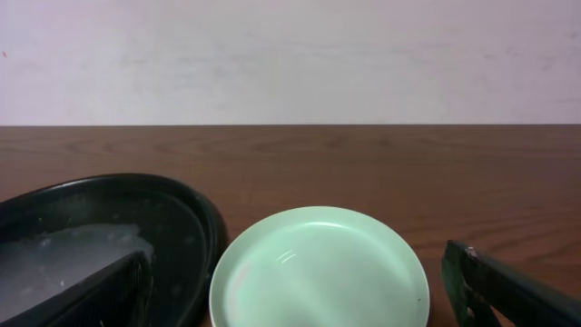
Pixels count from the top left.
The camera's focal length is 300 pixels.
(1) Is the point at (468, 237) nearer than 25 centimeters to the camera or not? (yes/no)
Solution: no
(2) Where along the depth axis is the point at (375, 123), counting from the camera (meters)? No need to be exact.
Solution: 0.61 meters
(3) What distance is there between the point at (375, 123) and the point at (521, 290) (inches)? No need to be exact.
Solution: 22 inches
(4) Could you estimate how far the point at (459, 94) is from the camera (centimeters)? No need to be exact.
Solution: 56 centimeters
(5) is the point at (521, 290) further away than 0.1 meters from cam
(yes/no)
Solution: no
